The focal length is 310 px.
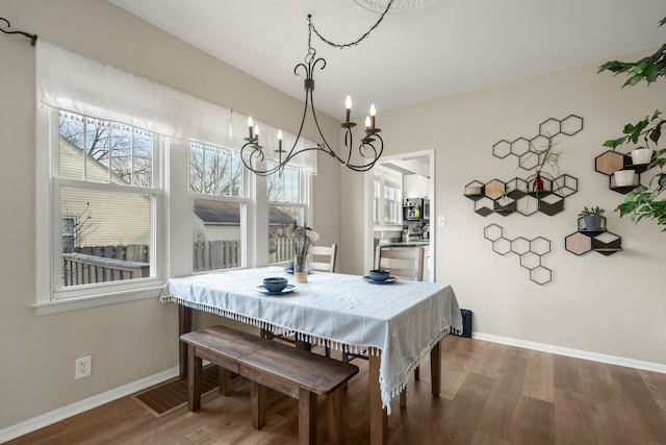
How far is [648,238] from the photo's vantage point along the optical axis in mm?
2605

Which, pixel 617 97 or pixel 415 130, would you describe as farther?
pixel 415 130

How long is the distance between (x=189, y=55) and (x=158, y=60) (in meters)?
0.29

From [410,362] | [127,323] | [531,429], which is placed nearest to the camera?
[410,362]

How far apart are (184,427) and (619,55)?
4.36m

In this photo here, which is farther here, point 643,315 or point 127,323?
point 643,315

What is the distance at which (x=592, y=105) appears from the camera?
2.82 meters

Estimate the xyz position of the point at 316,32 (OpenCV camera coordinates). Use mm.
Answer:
(-123, -1444, 2375)

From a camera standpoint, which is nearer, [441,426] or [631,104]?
[441,426]

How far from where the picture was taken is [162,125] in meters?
2.30

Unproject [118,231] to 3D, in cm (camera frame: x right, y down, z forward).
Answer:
(-151, 7, 220)

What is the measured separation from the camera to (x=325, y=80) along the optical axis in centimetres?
317

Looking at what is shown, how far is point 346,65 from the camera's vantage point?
2.86 m

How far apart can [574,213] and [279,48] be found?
9.94 feet

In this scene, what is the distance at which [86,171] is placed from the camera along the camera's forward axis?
203 centimetres

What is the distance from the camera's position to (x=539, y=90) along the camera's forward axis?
120 inches

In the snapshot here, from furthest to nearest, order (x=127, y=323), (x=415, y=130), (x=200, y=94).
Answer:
1. (x=415, y=130)
2. (x=200, y=94)
3. (x=127, y=323)

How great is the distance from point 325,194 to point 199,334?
2438 millimetres

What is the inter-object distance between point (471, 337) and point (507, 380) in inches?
37.7

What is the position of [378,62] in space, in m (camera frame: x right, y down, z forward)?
(0.41, -1.45, 2.81)

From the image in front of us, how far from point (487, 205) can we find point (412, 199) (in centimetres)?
315

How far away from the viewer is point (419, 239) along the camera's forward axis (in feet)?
22.6

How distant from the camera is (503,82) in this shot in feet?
10.5
